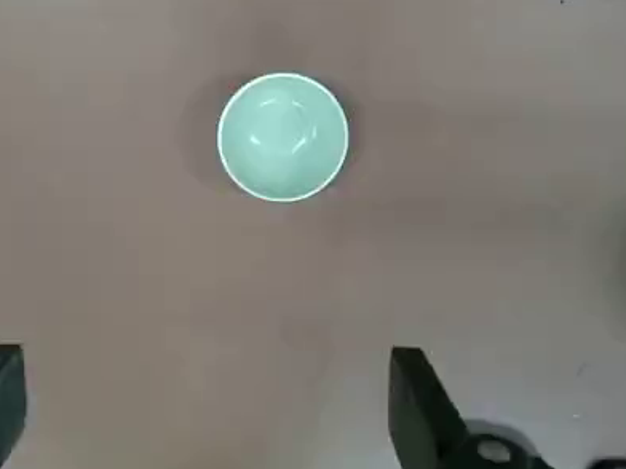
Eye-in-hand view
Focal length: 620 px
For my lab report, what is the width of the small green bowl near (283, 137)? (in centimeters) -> 12.3
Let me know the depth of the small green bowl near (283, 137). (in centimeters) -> 61.2
